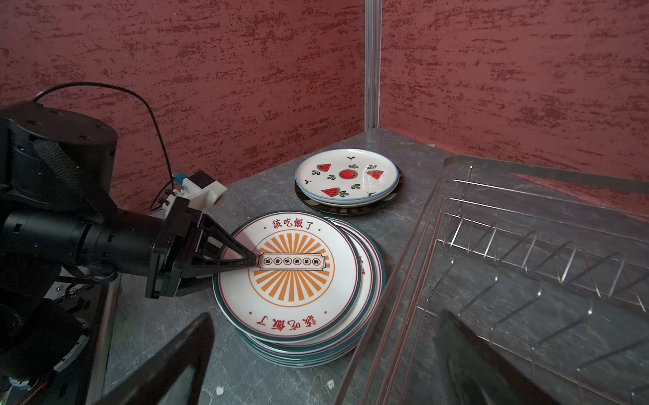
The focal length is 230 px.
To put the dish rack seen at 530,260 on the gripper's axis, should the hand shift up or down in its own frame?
down
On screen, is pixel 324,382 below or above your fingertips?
below
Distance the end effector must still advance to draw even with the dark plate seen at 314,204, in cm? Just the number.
30.9
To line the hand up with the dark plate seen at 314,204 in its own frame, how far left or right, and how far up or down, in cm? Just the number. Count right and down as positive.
-0.7, 11.4
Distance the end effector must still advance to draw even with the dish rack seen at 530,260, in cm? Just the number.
17.6
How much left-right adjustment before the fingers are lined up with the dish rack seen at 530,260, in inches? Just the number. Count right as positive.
11.4
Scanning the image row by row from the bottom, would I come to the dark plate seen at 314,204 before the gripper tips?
no
